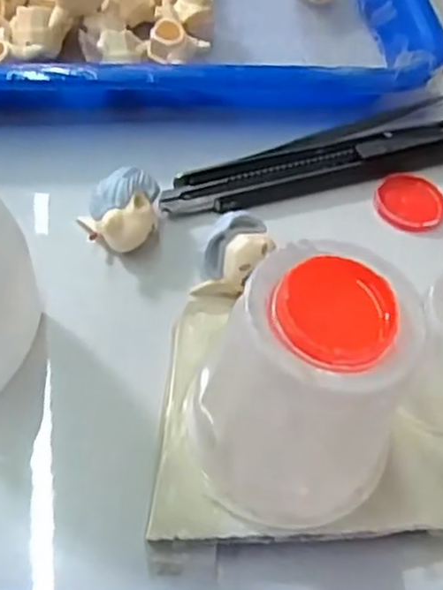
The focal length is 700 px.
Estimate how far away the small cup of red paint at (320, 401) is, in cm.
17.2
